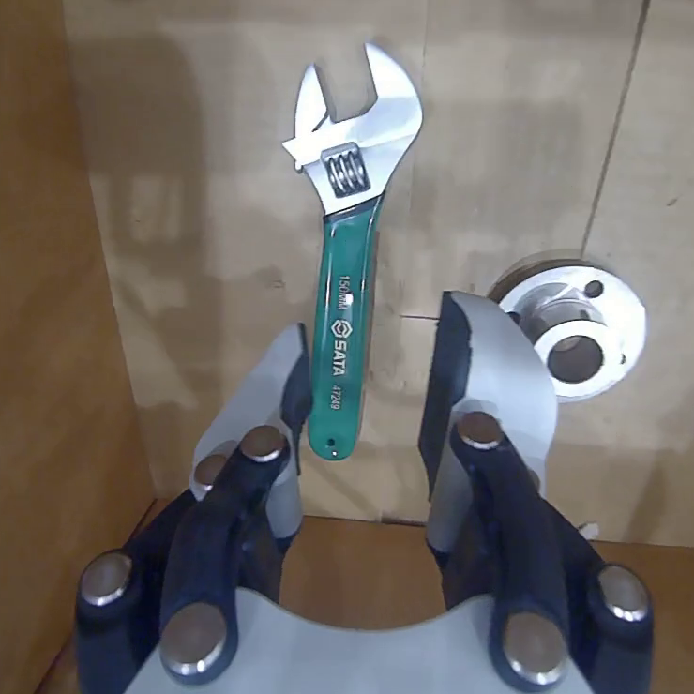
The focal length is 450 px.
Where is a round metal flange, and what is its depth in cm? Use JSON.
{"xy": [580, 318], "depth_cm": 14.5}
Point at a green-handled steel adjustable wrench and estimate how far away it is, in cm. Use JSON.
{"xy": [351, 159], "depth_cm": 13.9}
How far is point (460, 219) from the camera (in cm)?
15.2
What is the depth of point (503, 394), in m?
0.10
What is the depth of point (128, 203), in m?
0.16
